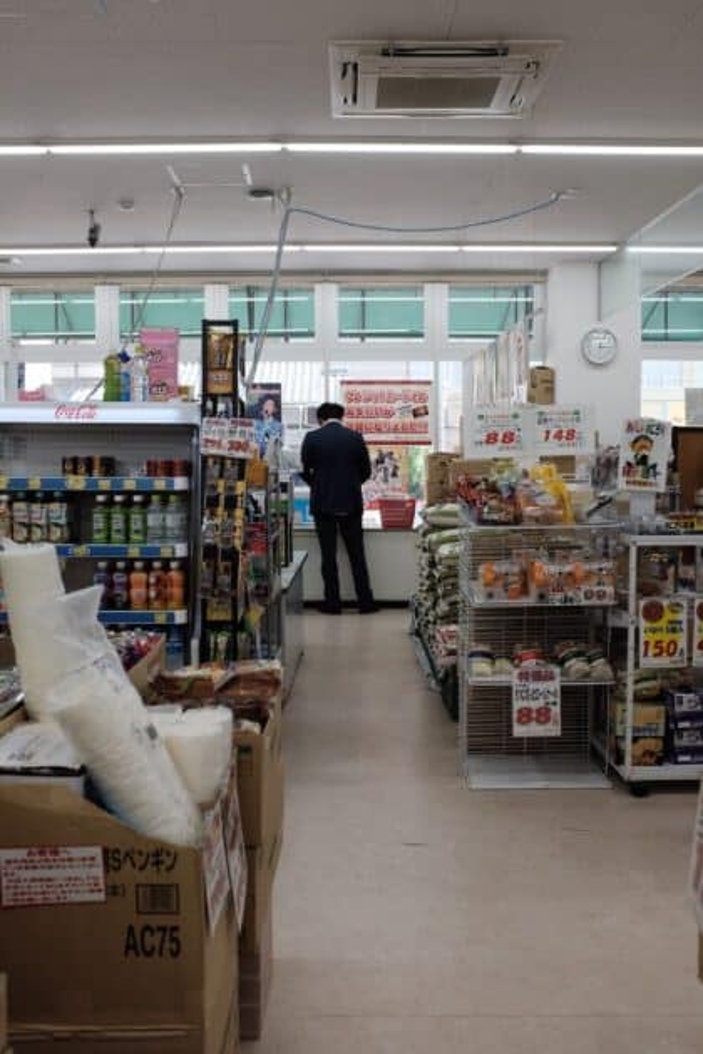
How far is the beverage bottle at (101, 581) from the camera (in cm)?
438.7
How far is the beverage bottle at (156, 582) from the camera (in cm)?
433.2
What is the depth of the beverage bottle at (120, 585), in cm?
433.6
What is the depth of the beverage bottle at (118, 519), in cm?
436.7
